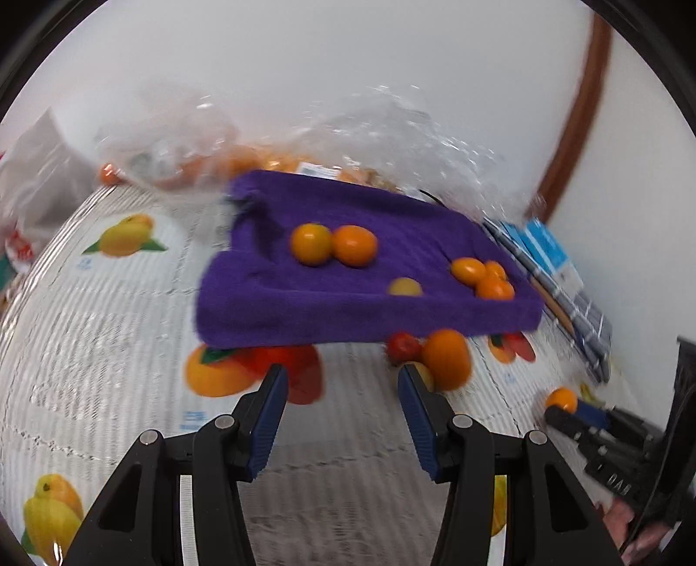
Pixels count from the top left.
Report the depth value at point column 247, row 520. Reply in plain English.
Point column 247, row 520 is at a depth of 85mm.
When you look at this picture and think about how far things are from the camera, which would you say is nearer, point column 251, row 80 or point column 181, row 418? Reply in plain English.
In the comparison between point column 251, row 80 and point column 181, row 418, the closer to the camera is point column 181, row 418.
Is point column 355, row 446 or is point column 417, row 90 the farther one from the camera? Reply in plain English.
Of point column 355, row 446 and point column 417, row 90, the one sitting further away is point column 417, row 90.
